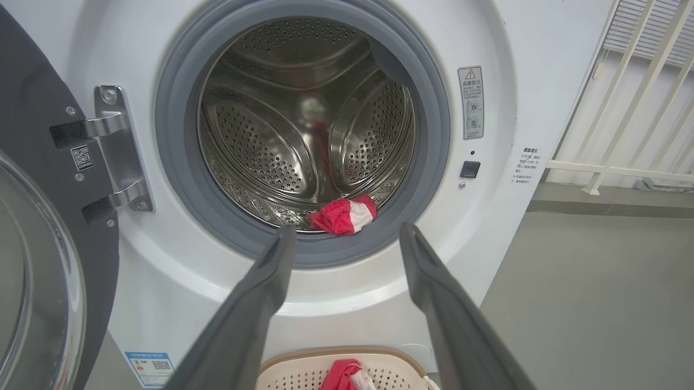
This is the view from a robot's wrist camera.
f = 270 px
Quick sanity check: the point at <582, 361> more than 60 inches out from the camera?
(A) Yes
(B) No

(B) No

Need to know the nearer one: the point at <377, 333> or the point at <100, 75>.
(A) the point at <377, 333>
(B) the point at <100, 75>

(B) the point at <100, 75>

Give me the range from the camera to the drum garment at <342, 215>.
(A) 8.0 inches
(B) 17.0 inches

(B) 17.0 inches

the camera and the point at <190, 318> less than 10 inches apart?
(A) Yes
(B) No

(B) No

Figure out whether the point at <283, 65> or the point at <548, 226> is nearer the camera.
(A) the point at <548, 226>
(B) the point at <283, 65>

(B) the point at <283, 65>

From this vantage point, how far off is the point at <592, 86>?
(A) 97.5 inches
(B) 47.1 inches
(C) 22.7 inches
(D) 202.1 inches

(B) 47.1 inches

